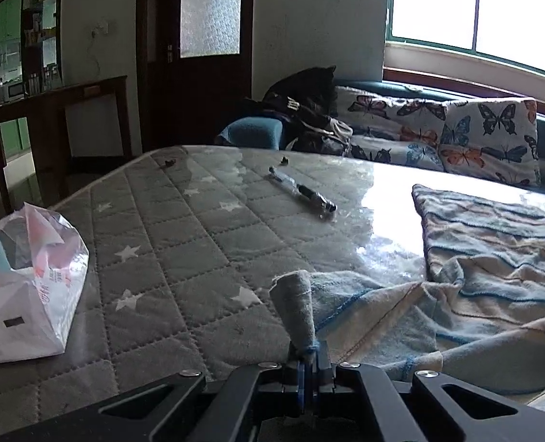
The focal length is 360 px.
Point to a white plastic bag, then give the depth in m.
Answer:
(23, 281), 0.171 m

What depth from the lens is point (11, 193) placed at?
2438 millimetres

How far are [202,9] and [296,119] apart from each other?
5.012ft

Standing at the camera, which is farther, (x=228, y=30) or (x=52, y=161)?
(x=52, y=161)

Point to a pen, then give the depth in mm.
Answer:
[303, 189], 401 mm

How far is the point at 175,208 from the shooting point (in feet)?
1.25

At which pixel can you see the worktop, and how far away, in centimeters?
[189,233], 33.2 centimeters

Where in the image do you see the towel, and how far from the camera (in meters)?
[522,261], 0.276 meters

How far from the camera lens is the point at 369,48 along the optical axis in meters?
1.82

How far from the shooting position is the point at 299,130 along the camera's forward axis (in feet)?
4.96

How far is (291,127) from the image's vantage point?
1.51m

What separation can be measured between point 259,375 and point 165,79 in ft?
8.87

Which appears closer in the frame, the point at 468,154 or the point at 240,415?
the point at 240,415

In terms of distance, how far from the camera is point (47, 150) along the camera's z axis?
2615mm

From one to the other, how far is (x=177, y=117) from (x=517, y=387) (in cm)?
262.7

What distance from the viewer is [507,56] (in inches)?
83.87

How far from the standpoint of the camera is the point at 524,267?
260 millimetres

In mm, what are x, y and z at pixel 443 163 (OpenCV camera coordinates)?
(824, -298, 1598)

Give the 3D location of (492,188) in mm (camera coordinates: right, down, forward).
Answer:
(325, -57, 462)

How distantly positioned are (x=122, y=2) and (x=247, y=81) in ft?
3.90
